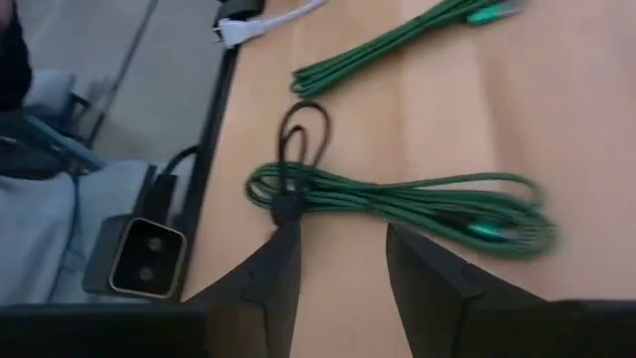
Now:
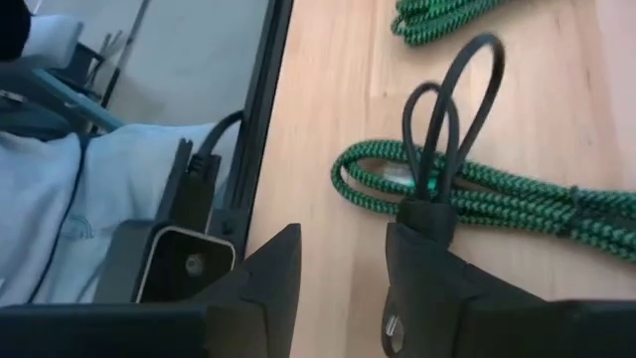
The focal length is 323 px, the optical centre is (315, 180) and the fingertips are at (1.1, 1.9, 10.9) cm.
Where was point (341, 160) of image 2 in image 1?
[250, 178]
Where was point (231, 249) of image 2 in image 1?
[182, 237]
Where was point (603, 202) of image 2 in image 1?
[388, 190]
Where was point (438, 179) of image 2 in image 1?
[295, 183]
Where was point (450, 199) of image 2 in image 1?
[308, 196]
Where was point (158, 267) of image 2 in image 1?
[129, 244]
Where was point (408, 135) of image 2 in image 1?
[281, 157]
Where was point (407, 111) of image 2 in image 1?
[282, 141]
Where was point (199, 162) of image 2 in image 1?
[161, 179]
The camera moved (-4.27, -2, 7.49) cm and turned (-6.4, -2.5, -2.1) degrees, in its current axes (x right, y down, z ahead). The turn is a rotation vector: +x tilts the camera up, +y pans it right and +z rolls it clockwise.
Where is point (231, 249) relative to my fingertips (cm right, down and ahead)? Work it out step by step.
Same point in image 1: (182, 237)
Lens distortion: small
With the camera's turn undone = (182, 237) rotated by (6.4, 2.5, 2.1) degrees = (198, 195)
Shift in y = 195 − 249 = -54 px
Pixels from centre = 195 − 180 = 15 px
Depth = (focal length × move down − pixels from centre × move ahead) ÷ shift = (323 × (-2) − 15 × 7.49) ÷ (-54) = (-646 − 112.35) ÷ (-54) = -758.35 ÷ (-54) = 14.0 cm
Right of the camera = (x − centre x) × depth ÷ focal length = (231 − 315) × 14.0 ÷ 323 = -3.6 cm
Down from the camera = (y − centre y) × depth ÷ focal length = (249 − 180) × 14.0 ÷ 323 = 3.0 cm
Offset = (right, down, depth) − fingertips = (-3.6, 3.0, 14.0) − (1.1, 1.9, 10.9) = (-4.7, 1.1, 3.1) cm
Between the fingers? no
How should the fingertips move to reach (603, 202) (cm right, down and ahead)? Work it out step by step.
Same point in image 1: (388, 190)
Lens distortion: small
With the camera's turn undone = (388, 190) rotated by (6.4, 2.5, 2.1) degrees = (403, 157)
Shift in x = 403 − 603 = -200 px
Pixels from centre = 403 − 315 = 88 px
Depth = (focal length × move right − pixels from centre × move ahead) ÷ shift = (323 × (-4.27) − 88 × 7.49) ÷ (-200) = (-1379.21 − 659.12) ÷ (-200) = -2038.33 ÷ (-200) = 10.2 cm
Right of the camera = (x − centre x) × depth ÷ focal length = (603 − 315) × 10.2 ÷ 323 = 9.1 cm
Down from the camera = (y − centre y) × depth ÷ focal length = (202 − 180) × 10.2 ÷ 323 = 0.7 cm
Offset = (right, down, depth) − fingertips = (9.1, 0.7, 10.2) − (1.1, 1.9, 10.9) = (8.0, -1.2, -0.7) cm
Between the fingers? no
